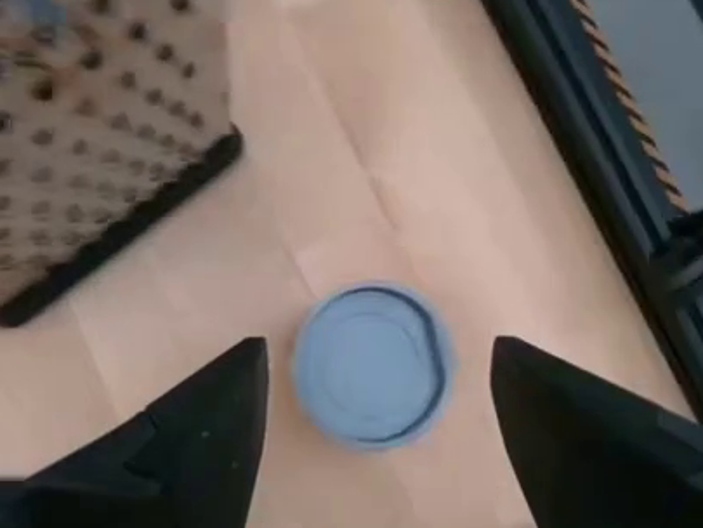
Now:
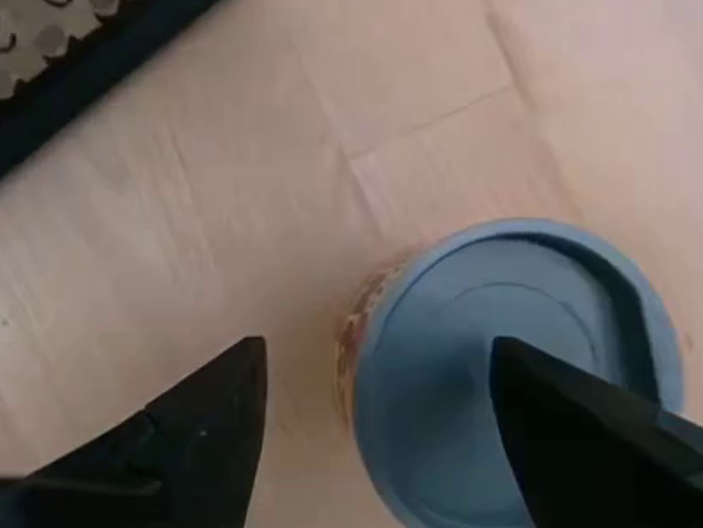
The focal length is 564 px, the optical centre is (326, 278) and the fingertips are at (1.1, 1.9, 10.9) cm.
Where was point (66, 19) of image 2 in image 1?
[140, 183]
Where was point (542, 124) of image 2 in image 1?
[400, 235]
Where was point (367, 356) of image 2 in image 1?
[300, 349]
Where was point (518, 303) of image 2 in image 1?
[374, 323]
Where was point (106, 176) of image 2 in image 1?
[164, 261]
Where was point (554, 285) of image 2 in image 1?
[393, 314]
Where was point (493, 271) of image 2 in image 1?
[362, 307]
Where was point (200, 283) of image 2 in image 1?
[212, 320]
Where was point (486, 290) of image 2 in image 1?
[359, 317]
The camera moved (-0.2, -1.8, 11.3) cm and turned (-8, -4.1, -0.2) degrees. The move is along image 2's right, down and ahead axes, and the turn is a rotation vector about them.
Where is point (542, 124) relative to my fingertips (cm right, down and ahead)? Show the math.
Same point in image 1: (400, 235)
Lens distortion: small
Corrected for the turn = (400, 235) rotated by (8, 4.1, 0.2) degrees = (444, 154)
Shift in x = 444 - 542 = -98 px
Pixels from centre = 444 - 326 = 118 px
Depth = (focal length · move right - pixels from centre · move ahead) / shift = (564 · (-0.2) - 118 · 11.3) / (-98) = (-112.8 - 1333.4) / (-98) = -1446.2 / (-98) = 14.8 cm
Right of the camera = (x - centre x) · depth / focal length = (542 - 326) · 14.8 / 564 = 5.7 cm
Down from the camera = (y - centre y) · depth / focal length = (124 - 278) · 14.8 / 564 = -4.0 cm
Offset = (right, down, depth) - fingertips = (5.7, -4.0, 14.8) - (1.1, 1.9, 10.9) = (4.6, -5.9, 3.9) cm
Would the fingertips close on that exact spot? no
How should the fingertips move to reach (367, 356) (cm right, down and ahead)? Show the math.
Same point in image 1: (300, 349)
Lens distortion: small
Corrected for the turn = (300, 349) rotated by (8, 4.1, 0.2) degrees = (340, 270)
Shift in y = 270 - 356 = -86 px
Pixels from centre = 270 - 278 = -8 px
Depth = (focal length · move down - pixels from centre · move ahead) / shift = (564 · (-1.8) - (-8) · 11.3) / (-86) = (-1015.2 - (-90.4)) / (-86) = -924.8 / (-86) = 10.8 cm
Right of the camera = (x - centre x) · depth / focal length = (367 - 326) · 10.8 / 564 = 0.8 cm
Down from the camera = (y - centre y) · depth / focal length = (356 - 278) · 10.8 / 564 = 1.5 cm
Offset = (right, down, depth) - fingertips = (0.8, 1.5, 10.8) - (1.1, 1.9, 10.9) = (-0.3, -0.4, -0.1) cm
Would the fingertips close on that exact spot? yes
